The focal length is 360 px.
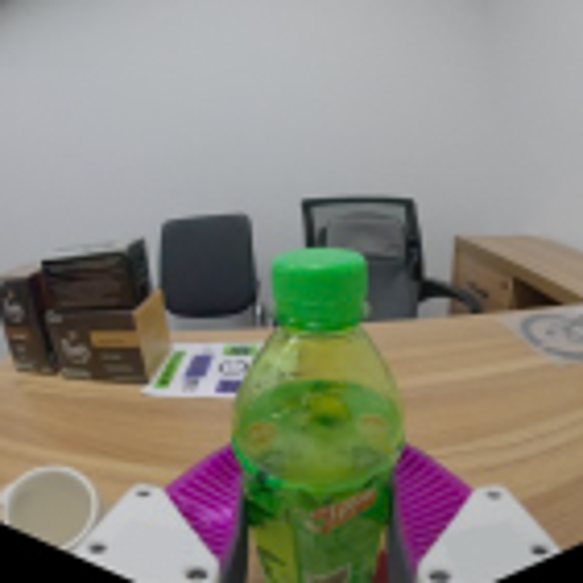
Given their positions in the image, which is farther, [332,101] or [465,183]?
[465,183]

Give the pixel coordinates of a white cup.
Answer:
(39, 494)

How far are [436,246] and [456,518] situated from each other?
67.72 inches

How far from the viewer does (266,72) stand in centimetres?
139.4

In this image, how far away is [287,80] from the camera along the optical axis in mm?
1409

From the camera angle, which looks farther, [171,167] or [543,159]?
[171,167]

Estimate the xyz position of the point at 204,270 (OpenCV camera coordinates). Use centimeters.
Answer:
(-32.7, -7.8, 133.2)

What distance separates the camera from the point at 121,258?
0.372 m

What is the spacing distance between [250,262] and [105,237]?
32.31 inches

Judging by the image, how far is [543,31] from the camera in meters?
0.900

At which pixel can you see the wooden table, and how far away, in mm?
[473, 394], 352 mm

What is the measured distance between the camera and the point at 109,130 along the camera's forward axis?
4.718 ft

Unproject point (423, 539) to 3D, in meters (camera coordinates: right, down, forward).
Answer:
(0.033, 0.064, 0.071)

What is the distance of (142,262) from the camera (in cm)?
42.5

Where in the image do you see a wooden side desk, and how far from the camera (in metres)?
(564, 266), 0.821 metres

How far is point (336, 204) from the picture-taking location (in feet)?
4.138

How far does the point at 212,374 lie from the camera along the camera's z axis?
43.2 cm

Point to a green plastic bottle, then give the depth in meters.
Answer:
[320,436], 0.094 meters

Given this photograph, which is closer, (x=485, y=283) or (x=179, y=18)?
(x=485, y=283)

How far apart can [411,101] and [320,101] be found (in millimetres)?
425

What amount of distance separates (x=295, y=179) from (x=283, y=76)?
488 mm
